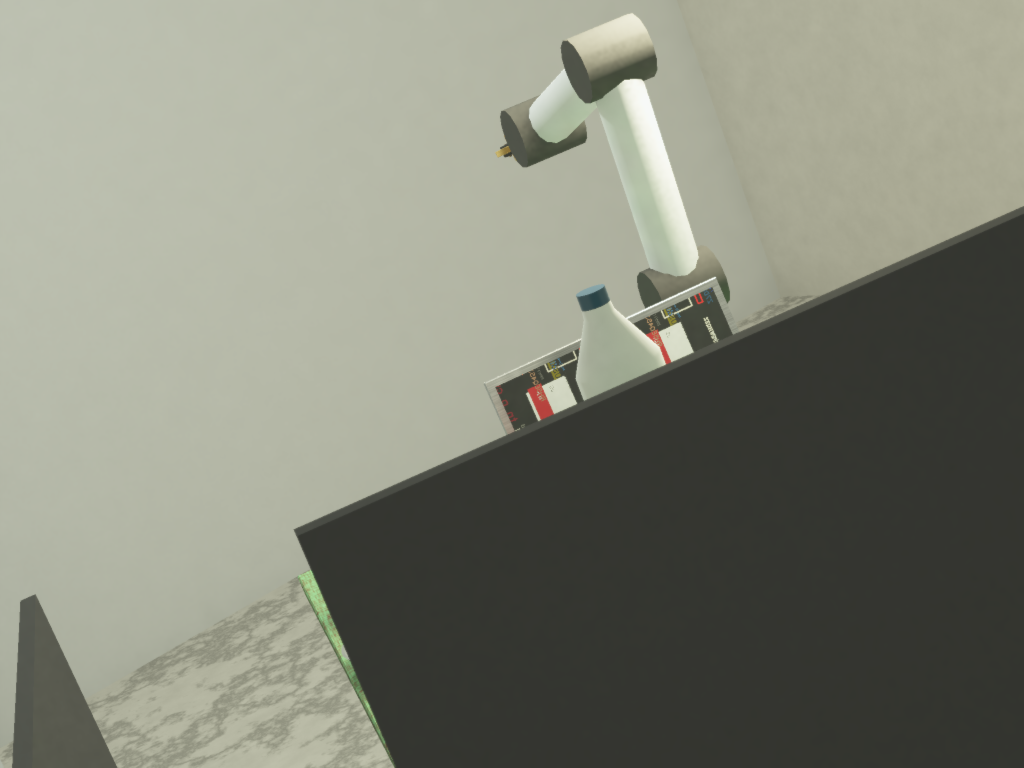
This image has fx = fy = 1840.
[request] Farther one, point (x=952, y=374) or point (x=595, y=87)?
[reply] point (x=595, y=87)
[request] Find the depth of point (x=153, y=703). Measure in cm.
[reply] 440 cm
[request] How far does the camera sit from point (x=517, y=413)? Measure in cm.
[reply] 211 cm
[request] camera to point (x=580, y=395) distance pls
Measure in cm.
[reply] 212 cm
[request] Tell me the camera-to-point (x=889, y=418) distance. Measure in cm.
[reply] 136 cm
